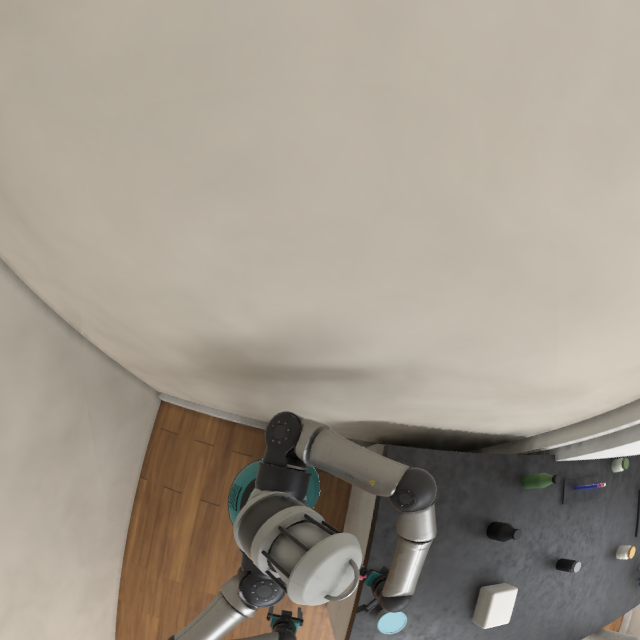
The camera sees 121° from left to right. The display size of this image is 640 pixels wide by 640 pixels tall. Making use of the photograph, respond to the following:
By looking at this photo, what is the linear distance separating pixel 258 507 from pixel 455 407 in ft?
2.159

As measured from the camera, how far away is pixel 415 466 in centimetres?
97.8

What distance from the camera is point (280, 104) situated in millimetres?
202

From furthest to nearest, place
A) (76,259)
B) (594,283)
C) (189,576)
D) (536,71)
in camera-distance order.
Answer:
(189,576) > (76,259) > (594,283) > (536,71)

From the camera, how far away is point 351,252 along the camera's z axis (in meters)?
0.349

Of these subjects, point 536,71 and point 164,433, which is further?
point 164,433

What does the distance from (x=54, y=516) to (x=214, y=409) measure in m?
1.159

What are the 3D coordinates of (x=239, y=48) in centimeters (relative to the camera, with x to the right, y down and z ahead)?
(-6.1, -20.5, 15.9)

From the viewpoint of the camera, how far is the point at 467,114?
0.177 meters

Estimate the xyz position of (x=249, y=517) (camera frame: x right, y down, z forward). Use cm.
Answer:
(-10.9, 30.5, 39.3)

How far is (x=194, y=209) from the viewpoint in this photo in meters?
0.326

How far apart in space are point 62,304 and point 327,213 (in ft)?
3.125

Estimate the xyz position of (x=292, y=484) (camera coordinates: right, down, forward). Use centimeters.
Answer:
(-5.6, 33.3, 55.3)

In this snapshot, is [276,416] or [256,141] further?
[276,416]

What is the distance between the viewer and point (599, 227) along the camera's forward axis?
8.46 inches

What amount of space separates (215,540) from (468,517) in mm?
1451

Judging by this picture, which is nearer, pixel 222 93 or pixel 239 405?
pixel 222 93

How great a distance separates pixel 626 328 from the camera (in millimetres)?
331

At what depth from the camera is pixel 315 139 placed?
0.750 ft

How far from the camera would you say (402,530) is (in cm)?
43.8

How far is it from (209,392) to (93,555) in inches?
49.82

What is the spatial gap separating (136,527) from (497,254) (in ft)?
7.445

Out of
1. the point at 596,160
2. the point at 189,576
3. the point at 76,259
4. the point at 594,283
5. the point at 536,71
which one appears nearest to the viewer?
the point at 536,71
